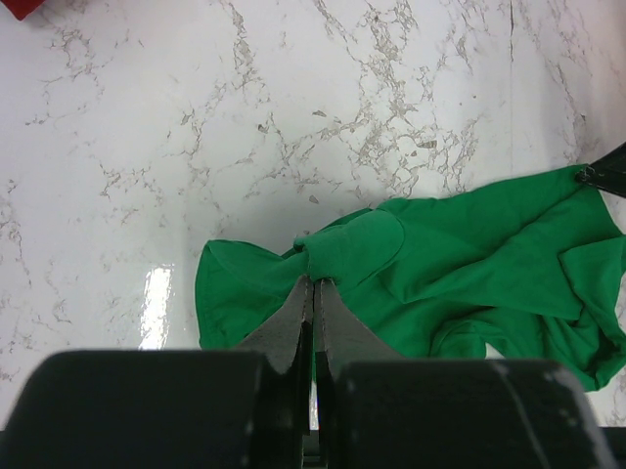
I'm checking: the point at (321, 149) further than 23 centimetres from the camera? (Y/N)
Y
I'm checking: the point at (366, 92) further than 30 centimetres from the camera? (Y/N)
Y
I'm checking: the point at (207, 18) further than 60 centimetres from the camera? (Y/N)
N
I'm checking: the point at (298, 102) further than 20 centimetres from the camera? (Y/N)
Y
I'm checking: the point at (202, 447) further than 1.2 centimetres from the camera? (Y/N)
Y
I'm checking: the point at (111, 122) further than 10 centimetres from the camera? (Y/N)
Y
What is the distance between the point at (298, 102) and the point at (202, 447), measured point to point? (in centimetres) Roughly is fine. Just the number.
39
